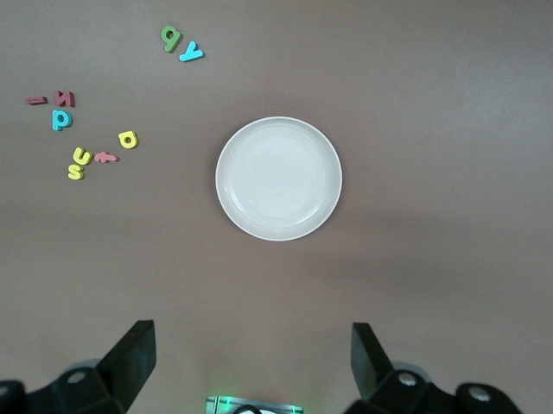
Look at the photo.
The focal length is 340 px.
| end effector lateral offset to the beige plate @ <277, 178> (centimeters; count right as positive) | +1.3 |
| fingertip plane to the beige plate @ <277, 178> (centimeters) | 39.0 |
